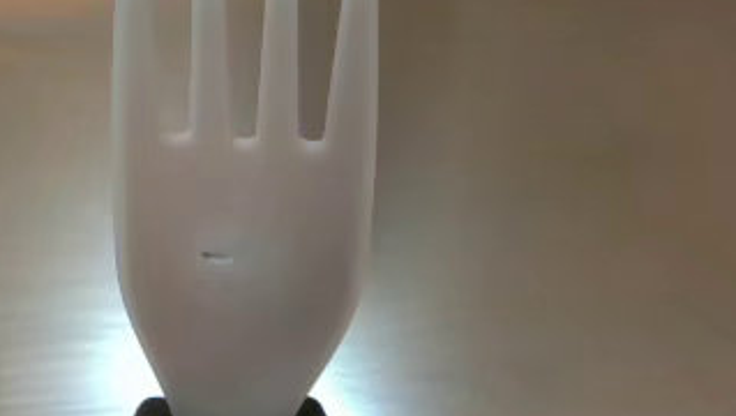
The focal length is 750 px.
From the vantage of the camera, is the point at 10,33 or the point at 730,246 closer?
the point at 10,33

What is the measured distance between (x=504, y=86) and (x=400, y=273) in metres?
0.059

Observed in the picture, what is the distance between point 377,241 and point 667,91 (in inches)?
3.33

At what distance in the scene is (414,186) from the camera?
0.214 meters

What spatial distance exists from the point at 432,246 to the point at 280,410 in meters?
0.131

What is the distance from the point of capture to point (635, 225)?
0.219 metres

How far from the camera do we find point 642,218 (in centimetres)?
21.9

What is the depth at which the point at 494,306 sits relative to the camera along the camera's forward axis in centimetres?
22.4

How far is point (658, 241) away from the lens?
22.1 cm

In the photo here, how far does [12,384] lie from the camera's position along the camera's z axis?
0.226 metres

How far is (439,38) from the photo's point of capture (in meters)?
0.204

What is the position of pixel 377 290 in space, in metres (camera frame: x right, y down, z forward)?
(0.002, 0.024, 0.222)

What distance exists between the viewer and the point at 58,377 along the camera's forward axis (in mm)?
226

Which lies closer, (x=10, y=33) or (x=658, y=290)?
(x=10, y=33)

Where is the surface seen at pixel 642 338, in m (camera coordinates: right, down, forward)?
(0.075, 0.036, 0.228)

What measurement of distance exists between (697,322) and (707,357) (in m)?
0.011

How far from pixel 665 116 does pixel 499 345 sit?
0.250 feet

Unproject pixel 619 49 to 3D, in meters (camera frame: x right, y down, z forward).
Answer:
(0.063, -0.041, 0.207)

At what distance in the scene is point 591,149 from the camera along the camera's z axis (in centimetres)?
21.3

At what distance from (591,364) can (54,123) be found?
16.9 centimetres
